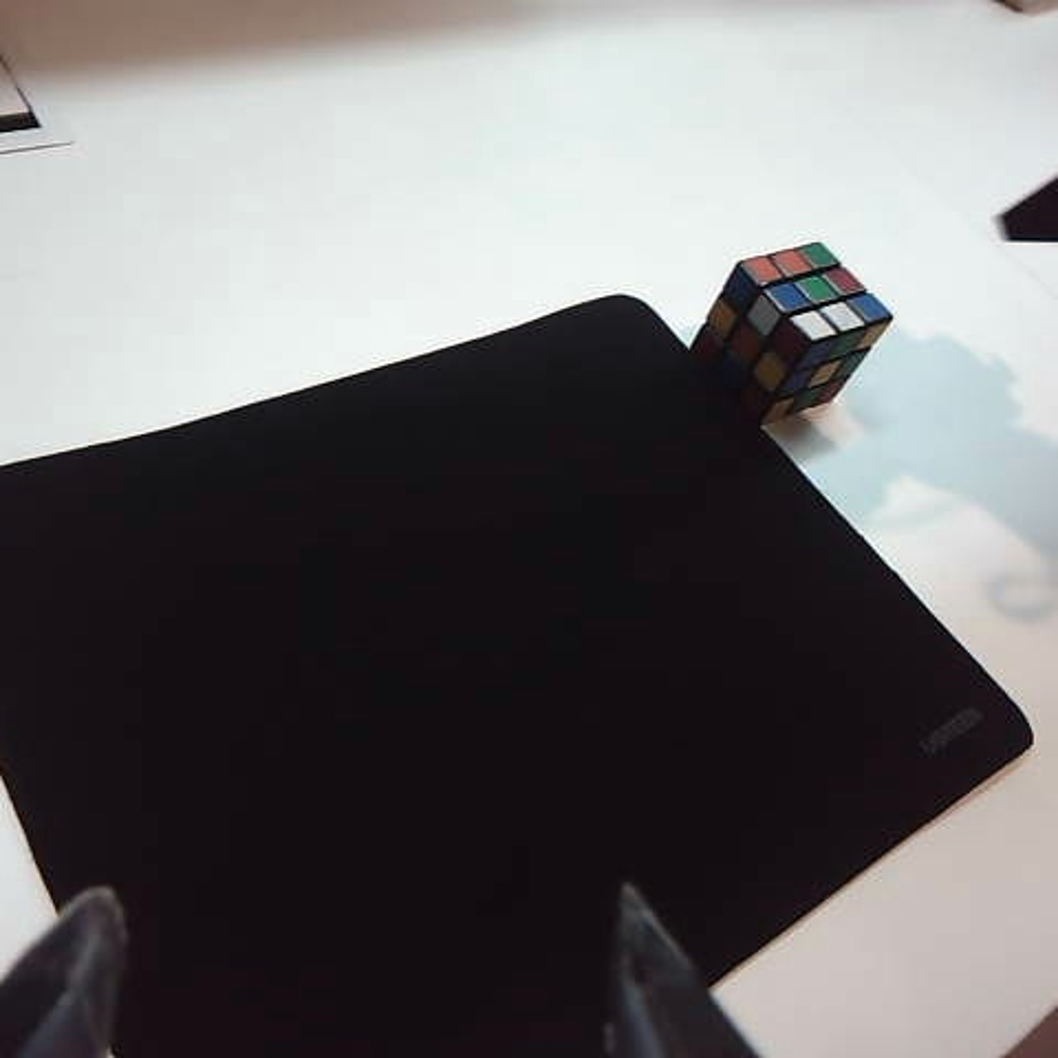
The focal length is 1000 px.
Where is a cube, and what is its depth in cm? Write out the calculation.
Position in the image: (790, 325)
Edges: (728, 387), (845, 270)
Span in pixels = √((845 − 728)² + (387 − 270)²) = 165 px
True span ≈ 7.7 cm
Depth = focal length × true span / span in pixels = 1000 × 7.7 / 165 = 46.7 cm
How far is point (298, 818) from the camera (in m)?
0.34
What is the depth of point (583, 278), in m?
0.54
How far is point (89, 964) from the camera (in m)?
0.09
